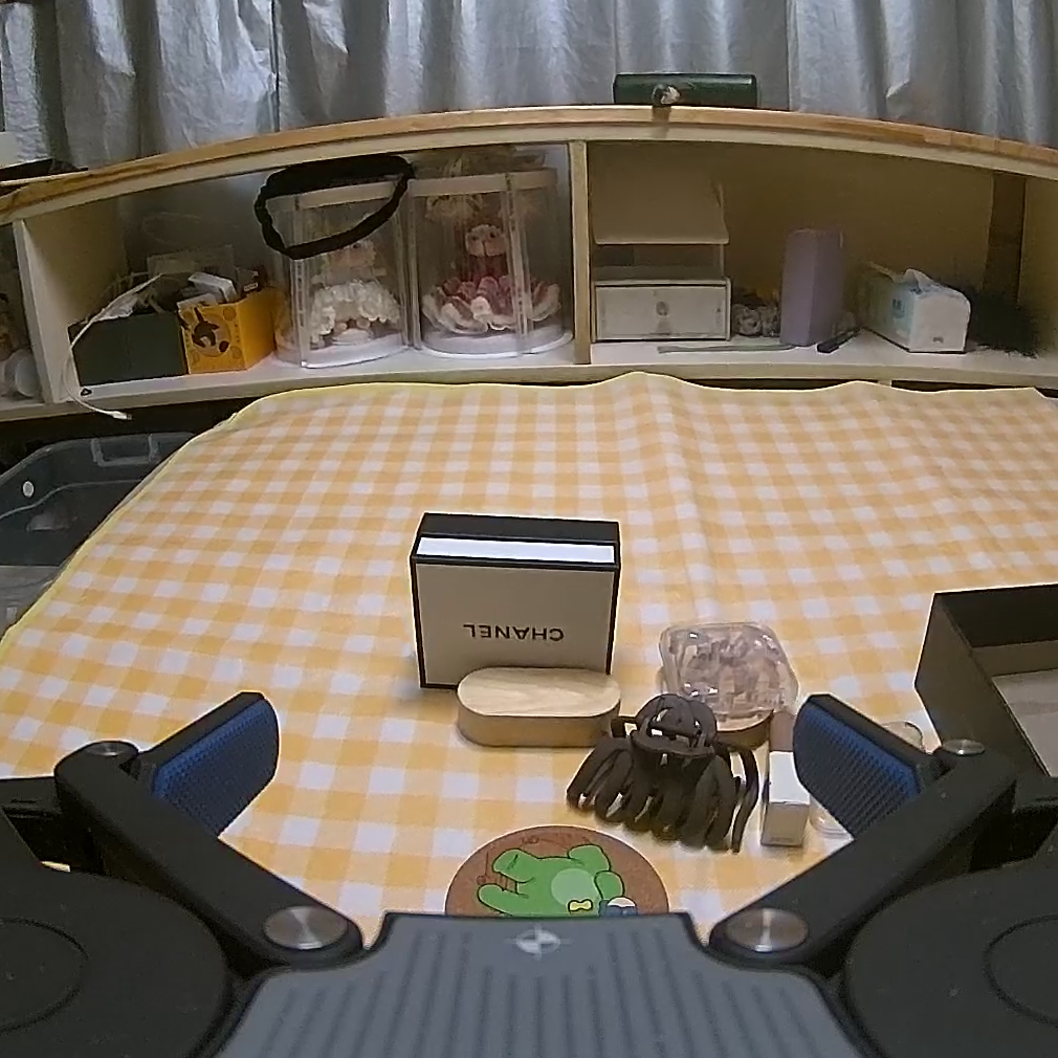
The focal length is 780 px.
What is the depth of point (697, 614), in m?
0.532
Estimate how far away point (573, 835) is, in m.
0.360
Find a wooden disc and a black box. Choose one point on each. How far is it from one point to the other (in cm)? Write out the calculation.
Wooden disc: at (534, 872), depth ≈ 33.8 cm
Black box: at (505, 588), depth ≈ 43.2 cm
Gap in the image plane ≈ 12.7 cm
Depth gap = 43.2 - 33.8 = 9.4 cm
Straight-line distance = √(gap in the image plane² + depth gap²) = √(12.7² + 9.4²) = 15.8 cm
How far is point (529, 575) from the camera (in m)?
0.427
